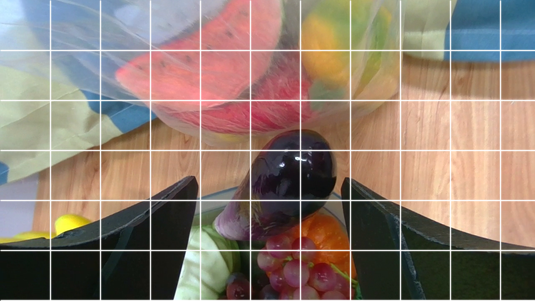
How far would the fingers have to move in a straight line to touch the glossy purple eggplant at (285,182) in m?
0.024 meters
